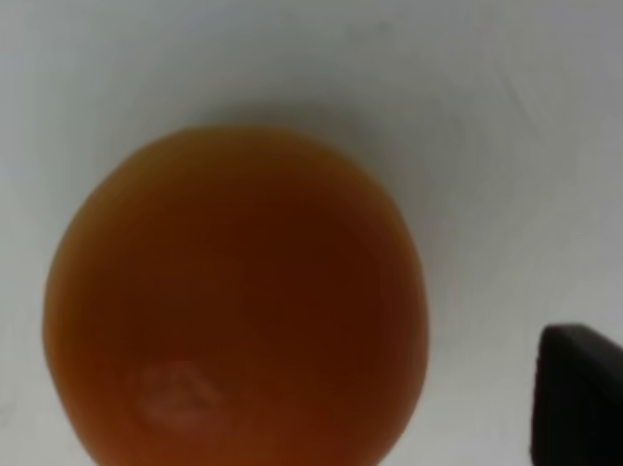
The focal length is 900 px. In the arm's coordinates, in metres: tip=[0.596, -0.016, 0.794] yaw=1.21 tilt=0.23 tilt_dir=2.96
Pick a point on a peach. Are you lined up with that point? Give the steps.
Peach: pixel (235, 310)
Spot straight below the gripper: (221, 326)
Offset right in the picture ≈ 0.002 m
Offset up in the picture ≈ 0.002 m
Picture right, in the arm's axes = (cos(yaw), sin(yaw)) = (cos(1.21), sin(1.21)) = (0.353, 0.936)
Picture up, in the arm's axes = (-sin(yaw), cos(yaw)) = (-0.936, 0.353)
Move = offset right · picture right + offset up · picture up = 0.002 · (0.353, 0.936) + 0.002 · (-0.936, 0.353) = (-0.001, 0.003) m
New position = tip + move = (0.596, -0.016) + (-0.001, 0.003) = (0.595, -0.013) m
Length of the move = √((-0.001)² + 0.003²) = 0.003 m
Lined up (within 0.02 m)? 0.003 < 0.02, so yes
